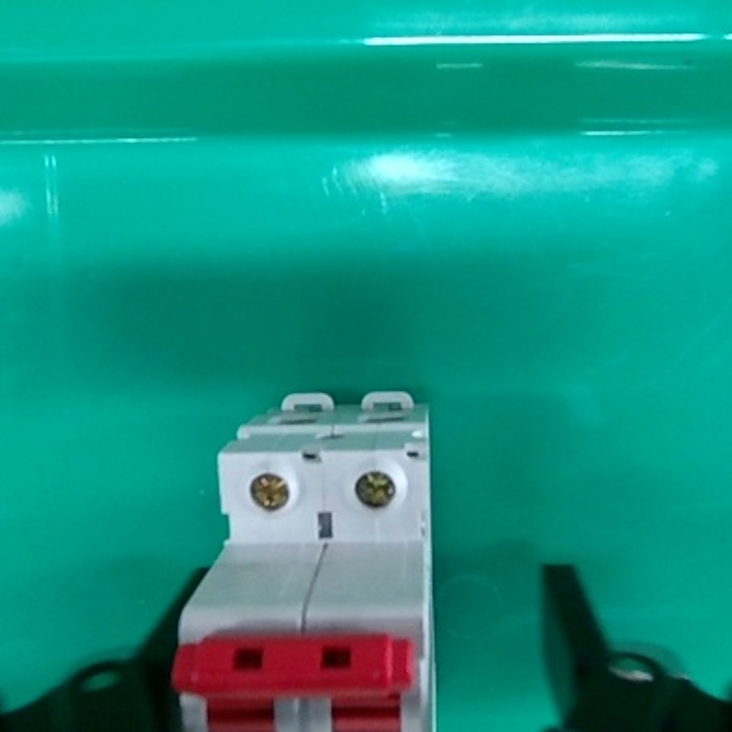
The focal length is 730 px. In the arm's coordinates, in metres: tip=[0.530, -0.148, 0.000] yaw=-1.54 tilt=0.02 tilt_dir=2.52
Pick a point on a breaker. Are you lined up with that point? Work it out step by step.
Breaker: at (321, 553)
Going straight down, the gripper lands at: (387, 581)
Offset right in the image ≈ -0.008 m
Offset up in the image ≈ 0.027 m
Image right, in the arm's axes = (cos(yaw), sin(yaw)) = (cos(-1.54), sin(-1.54)) = (0.031, -1.000)
Image up, in the arm's axes = (-sin(yaw), cos(yaw)) = (1.000, 0.031)
Move = offset right * image right + offset up * image up = -0.008 * (0.031, -1.000) + 0.027 * (1.000, 0.031) = (0.027, 0.009) m
Target = tip + move = (0.530, -0.148) + (0.027, 0.009) = (0.557, -0.139) m
Distance to move = sqrt(0.027^2 + 0.009^2) = 0.028 m
Lined up (within 0.02 m)? 0.028 >= 0.02, so no
